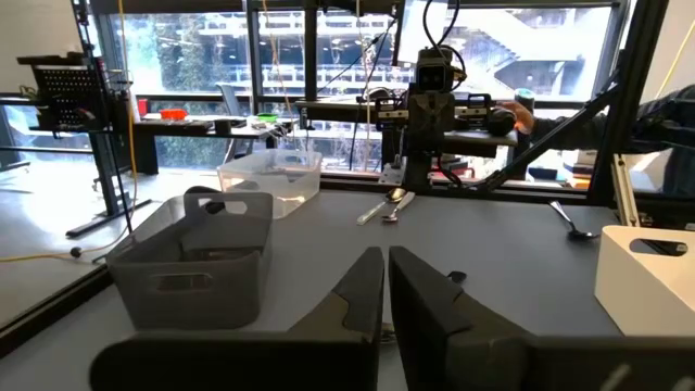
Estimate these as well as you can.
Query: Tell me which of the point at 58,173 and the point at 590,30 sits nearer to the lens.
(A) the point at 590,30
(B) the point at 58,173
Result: (A) the point at 590,30
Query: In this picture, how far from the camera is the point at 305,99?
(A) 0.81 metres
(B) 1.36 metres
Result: (B) 1.36 metres
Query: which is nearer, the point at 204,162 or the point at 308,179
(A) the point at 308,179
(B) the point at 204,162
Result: (A) the point at 308,179
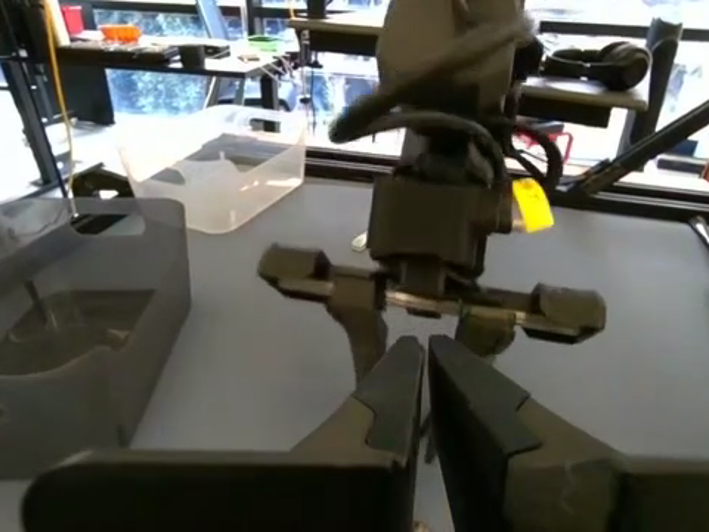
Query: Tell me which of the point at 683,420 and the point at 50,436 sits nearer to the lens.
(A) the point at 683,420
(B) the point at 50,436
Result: (B) the point at 50,436
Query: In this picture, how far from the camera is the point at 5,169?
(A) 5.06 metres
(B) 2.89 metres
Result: (B) 2.89 metres
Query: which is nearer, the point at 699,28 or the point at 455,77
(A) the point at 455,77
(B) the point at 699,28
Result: (A) the point at 455,77
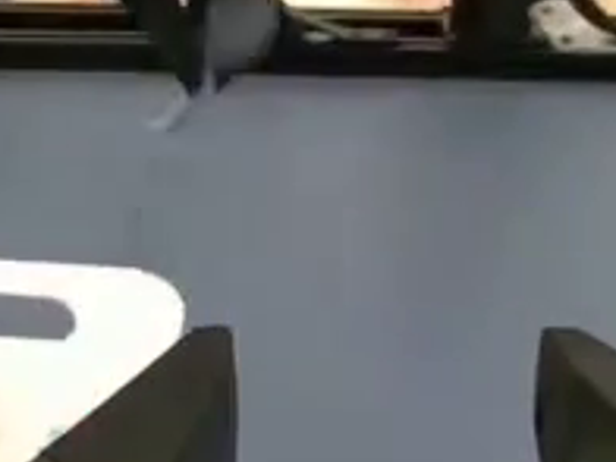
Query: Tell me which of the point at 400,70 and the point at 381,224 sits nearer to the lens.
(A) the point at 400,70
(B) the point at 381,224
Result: (B) the point at 381,224
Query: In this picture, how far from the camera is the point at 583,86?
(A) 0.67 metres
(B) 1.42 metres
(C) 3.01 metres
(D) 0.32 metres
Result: (A) 0.67 metres
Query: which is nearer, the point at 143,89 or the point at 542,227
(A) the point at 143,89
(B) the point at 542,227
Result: (B) the point at 542,227
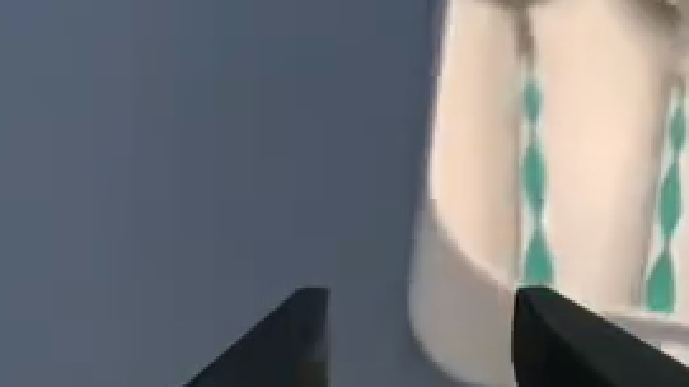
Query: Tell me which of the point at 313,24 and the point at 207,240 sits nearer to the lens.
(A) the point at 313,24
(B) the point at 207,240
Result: (B) the point at 207,240
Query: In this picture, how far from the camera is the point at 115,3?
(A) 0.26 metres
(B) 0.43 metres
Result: (A) 0.26 metres
